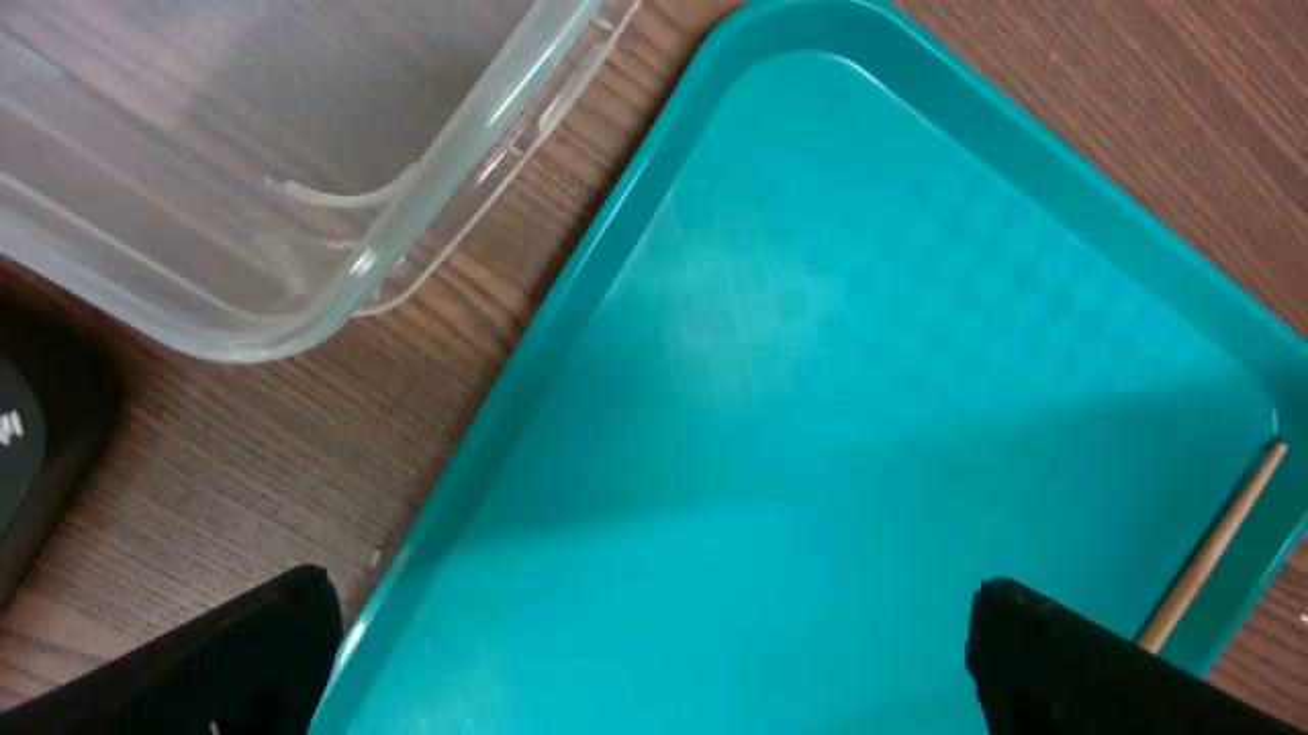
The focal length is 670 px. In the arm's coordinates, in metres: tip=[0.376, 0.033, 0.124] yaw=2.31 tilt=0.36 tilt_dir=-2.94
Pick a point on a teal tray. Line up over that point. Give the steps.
Teal tray: at (888, 380)
Going straight down, the gripper lands at: (579, 415)
Offset right in the image ≈ 0.109 m
Offset up in the image ≈ 0.010 m
Image right, in the arm's axes = (cos(yaw), sin(yaw)) = (cos(2.31), sin(2.31)) = (-0.674, 0.739)
Image up, in the arm's axes = (-sin(yaw), cos(yaw)) = (-0.739, -0.674)
Move = offset right × image right + offset up × image up = 0.109 × (-0.674, 0.739) + 0.010 × (-0.739, -0.674) = (-0.081, 0.074) m
Target = tip + move = (0.376, 0.033) + (-0.081, 0.074) = (0.295, 0.107) m
Length of the move = √((-0.081)² + 0.074²) = 0.110 m
Lined up to begin with (within 0.02 m)? 0.110 ≥ 0.02, so no
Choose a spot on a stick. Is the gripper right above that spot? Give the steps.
Stick: at (1196, 572)
Going straight down, the gripper lands at: (579, 415)
Offset right in the image ≈ 0.251 m
Offset up in the image ≈ -0.073 m
Image right, in the arm's axes = (cos(yaw), sin(yaw)) = (cos(2.31), sin(2.31)) = (-0.674, 0.739)
Image up, in the arm's axes = (-sin(yaw), cos(yaw)) = (-0.739, -0.674)
Move = offset right × image right + offset up × image up = 0.251 × (-0.674, 0.739) + (-0.073) × (-0.739, -0.674) = (-0.115, 0.235) m
Target = tip + move = (0.376, 0.033) + (-0.115, 0.235) = (0.261, 0.268) m
Length of the move = √((-0.115)² + 0.235²) = 0.262 m
Lined up (within 0.02 m)? 0.262 ≥ 0.02, so no
